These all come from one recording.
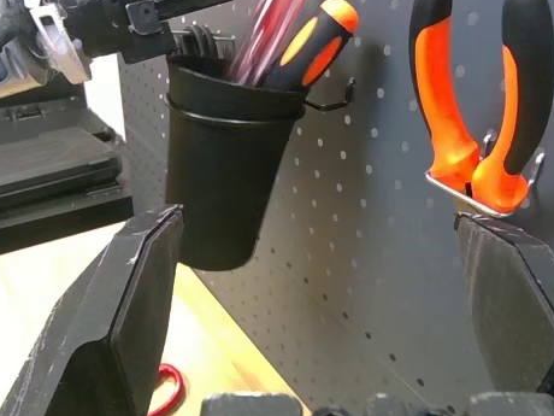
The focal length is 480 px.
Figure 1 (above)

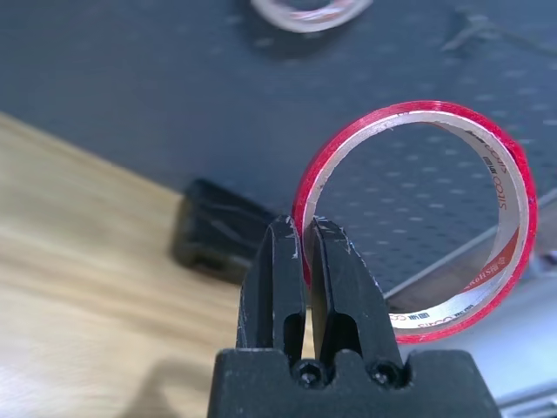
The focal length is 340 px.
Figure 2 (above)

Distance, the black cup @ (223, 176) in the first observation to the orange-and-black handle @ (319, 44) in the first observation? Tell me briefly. It comes to 8.8 cm.
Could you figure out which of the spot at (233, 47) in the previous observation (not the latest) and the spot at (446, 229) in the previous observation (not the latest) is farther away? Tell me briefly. The spot at (233, 47) in the previous observation (not the latest), it's more distant.
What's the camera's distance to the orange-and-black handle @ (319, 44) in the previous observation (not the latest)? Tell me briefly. Roughly 25.1 cm.
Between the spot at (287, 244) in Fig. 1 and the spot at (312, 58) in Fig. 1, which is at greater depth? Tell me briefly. The spot at (287, 244) in Fig. 1 lies farther out.
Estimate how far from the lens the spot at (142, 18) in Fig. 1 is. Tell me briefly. That's 23.8 cm.
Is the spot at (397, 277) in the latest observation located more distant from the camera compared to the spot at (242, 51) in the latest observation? Yep.
